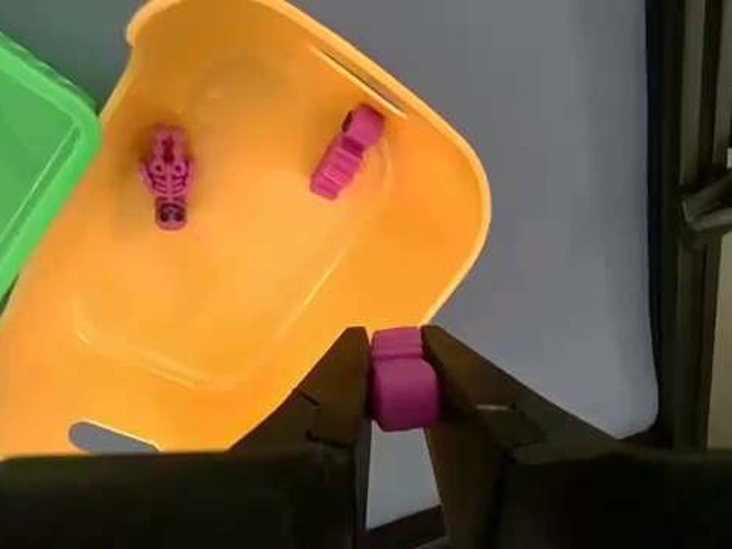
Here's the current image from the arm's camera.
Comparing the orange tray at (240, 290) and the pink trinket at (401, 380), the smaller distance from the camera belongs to the pink trinket.
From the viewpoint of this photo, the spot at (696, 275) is 22 centimetres away.
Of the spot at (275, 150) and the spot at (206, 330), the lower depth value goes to the spot at (275, 150).
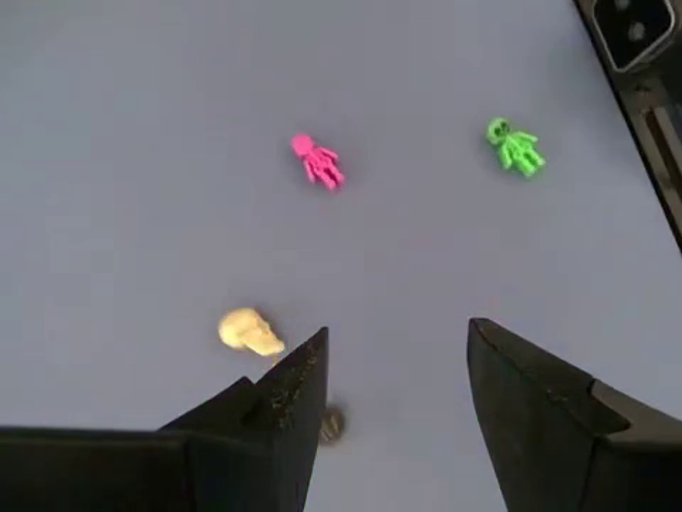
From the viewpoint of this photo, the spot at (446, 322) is 24 centimetres away.
